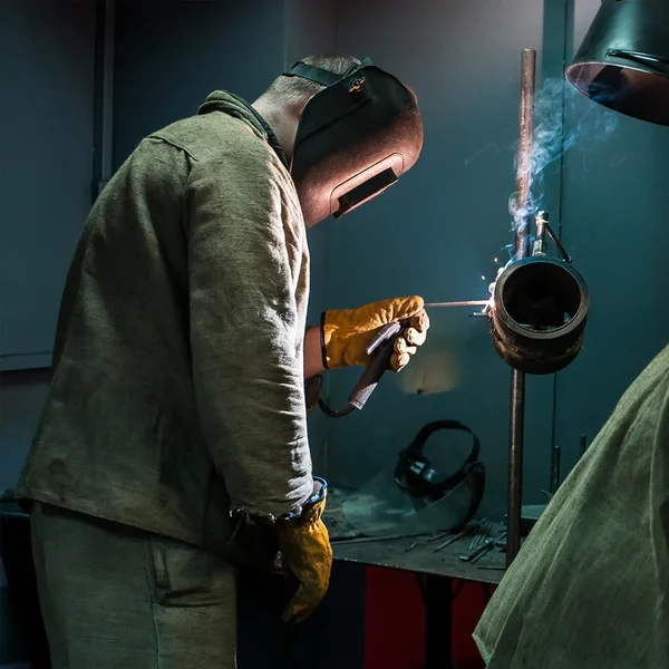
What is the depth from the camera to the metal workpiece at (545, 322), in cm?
178.8
